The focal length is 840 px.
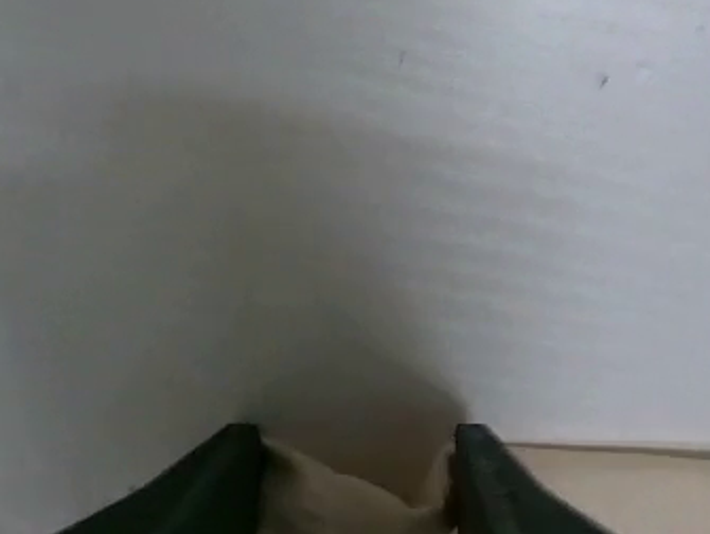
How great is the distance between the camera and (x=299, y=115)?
120 mm

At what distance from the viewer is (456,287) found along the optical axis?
13.5cm

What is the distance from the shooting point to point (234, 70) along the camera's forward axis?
0.117 meters

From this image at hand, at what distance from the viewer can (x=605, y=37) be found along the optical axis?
0.117 metres

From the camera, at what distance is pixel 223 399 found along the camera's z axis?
144mm

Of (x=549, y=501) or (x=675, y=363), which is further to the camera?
(x=675, y=363)

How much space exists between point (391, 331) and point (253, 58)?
0.049 meters

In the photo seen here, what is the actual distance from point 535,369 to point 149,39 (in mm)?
82

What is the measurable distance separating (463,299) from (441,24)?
1.73 inches

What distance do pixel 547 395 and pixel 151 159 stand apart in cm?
7.8

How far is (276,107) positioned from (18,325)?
5.5 cm

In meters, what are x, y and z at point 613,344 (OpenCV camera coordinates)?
(0.045, 0.013, 0.142)

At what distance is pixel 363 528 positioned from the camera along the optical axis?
5.64 inches

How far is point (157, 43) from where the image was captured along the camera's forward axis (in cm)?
11.5

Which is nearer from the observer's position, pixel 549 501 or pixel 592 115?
pixel 549 501

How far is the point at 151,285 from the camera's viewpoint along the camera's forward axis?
13.2 centimetres

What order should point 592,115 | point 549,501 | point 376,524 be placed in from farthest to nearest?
point 376,524 → point 592,115 → point 549,501

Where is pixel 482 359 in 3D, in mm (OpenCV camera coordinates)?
(22, 16, 142)

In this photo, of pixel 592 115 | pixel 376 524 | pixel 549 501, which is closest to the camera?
pixel 549 501

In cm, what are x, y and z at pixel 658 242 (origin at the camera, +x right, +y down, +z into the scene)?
(4.9, -0.4, 13.3)

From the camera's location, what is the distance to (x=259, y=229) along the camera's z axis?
5.06 inches

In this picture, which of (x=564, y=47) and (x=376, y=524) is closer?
(x=564, y=47)

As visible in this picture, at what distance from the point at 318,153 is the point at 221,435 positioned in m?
0.048
